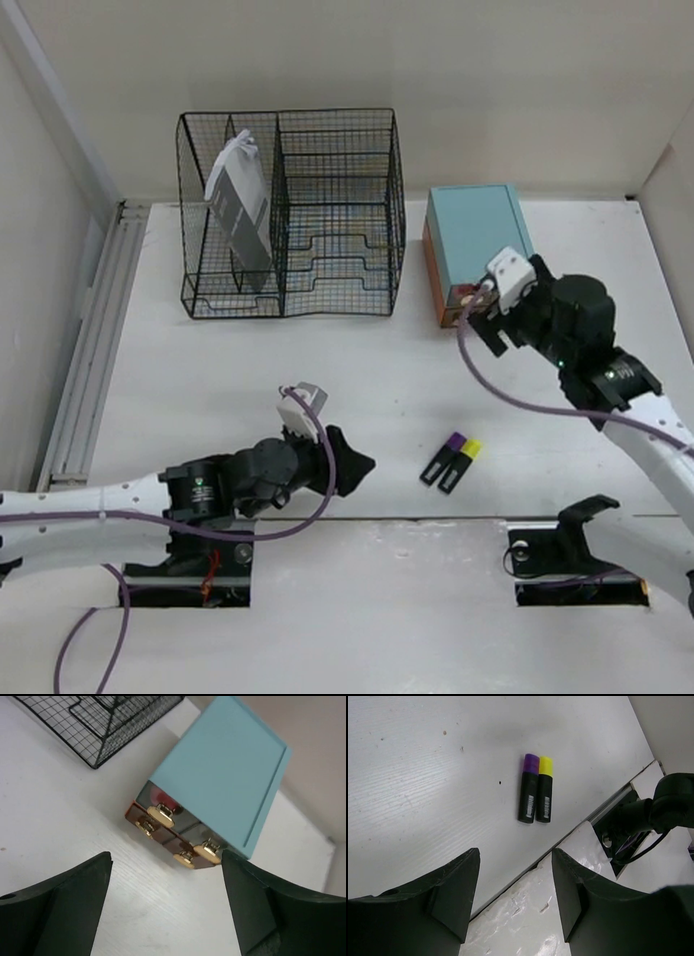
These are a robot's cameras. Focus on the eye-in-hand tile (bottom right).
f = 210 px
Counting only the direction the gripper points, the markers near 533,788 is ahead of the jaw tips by 16.2 centimetres.
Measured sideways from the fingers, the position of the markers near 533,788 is 2.4 centimetres to the right.
